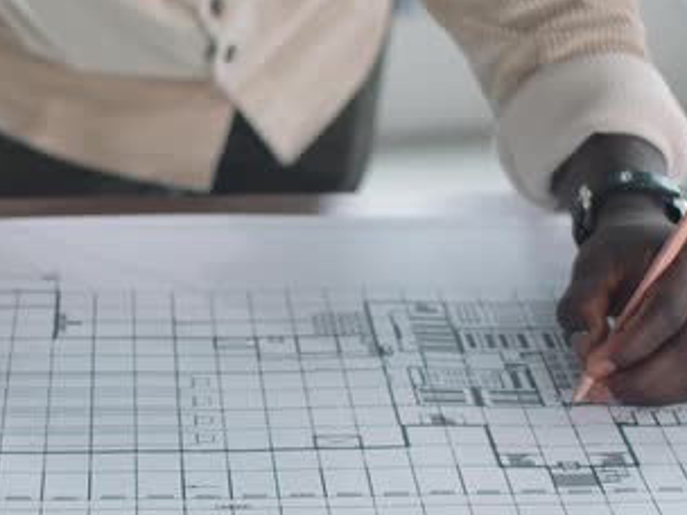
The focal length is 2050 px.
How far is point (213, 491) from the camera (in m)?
1.008
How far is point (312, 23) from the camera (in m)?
1.436
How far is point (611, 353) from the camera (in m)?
1.076
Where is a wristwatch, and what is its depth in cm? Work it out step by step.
Pixel: (624, 186)
Opposite edges: (572, 208), (681, 188)
Span in pixels = sqrt((681 - 572)**2 + (208 - 188)**2) = 111 px
Actual span ~ 6.4 cm
Distance from the camera = focal length * actual span / span in pixels = 2050 * 6.4 / 111 = 118.2 cm
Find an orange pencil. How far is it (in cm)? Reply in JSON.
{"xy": [679, 233], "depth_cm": 108.8}
